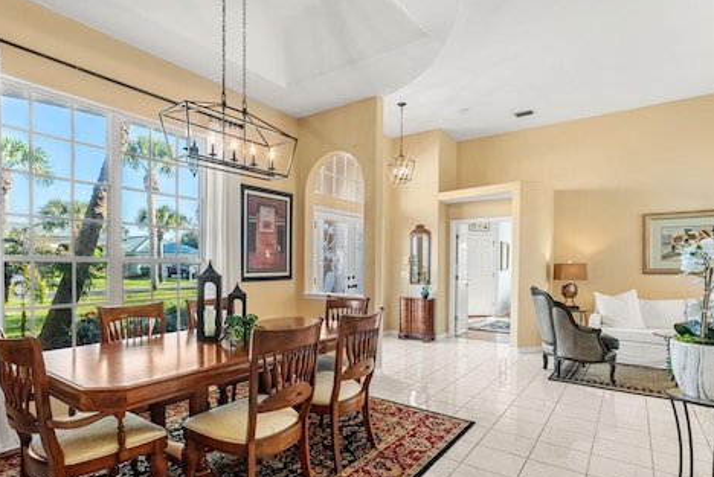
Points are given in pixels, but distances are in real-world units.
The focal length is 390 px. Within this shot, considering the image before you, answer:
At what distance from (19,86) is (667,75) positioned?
681cm

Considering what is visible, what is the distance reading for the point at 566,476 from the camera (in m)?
2.42

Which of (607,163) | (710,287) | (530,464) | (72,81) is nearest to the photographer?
(710,287)

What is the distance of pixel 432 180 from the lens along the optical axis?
6.94 m

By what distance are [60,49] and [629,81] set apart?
6.25 metres

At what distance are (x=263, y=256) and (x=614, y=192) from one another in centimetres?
541

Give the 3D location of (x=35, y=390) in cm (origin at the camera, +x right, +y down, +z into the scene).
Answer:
(-132, 63, 149)

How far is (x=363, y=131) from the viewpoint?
4.66 meters

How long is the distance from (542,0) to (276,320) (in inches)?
144

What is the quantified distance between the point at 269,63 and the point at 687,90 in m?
5.60

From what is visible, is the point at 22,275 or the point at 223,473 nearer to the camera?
the point at 223,473

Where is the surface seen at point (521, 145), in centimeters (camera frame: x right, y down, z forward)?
(282, -159, 708)

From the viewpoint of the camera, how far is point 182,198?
12.7 ft

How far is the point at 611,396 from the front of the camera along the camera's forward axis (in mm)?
3997

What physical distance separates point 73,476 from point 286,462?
1255mm

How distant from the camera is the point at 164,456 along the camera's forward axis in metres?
1.88

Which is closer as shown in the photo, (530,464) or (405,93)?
(530,464)

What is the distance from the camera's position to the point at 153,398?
172 cm

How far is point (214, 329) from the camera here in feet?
8.38

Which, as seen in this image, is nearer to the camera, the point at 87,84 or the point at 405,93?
the point at 87,84

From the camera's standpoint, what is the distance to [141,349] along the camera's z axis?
2294 mm

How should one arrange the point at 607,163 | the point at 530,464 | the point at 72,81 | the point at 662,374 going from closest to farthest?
the point at 530,464
the point at 72,81
the point at 662,374
the point at 607,163

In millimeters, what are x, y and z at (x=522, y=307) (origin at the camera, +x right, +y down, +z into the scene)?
(2439, 1048, 5907)
